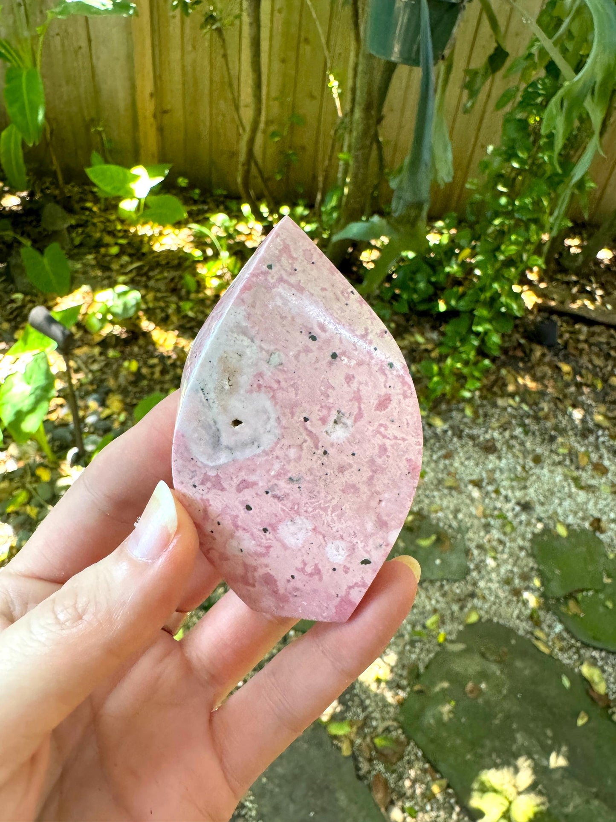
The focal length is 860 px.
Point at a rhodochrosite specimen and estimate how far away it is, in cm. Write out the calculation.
Location: (297, 434)
Opposite edges: (287, 217), (307, 618)
Size in the image = sqrt((307 - 287)^2 + (618 - 217)^2) = 401 px
True size: about 9.3 cm
Depth = focal length * true size / size in the image = 860 * 9.3 / 401 = 19.9 cm
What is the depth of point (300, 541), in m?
0.206
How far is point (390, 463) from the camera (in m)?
0.205
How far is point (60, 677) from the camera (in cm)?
18.1
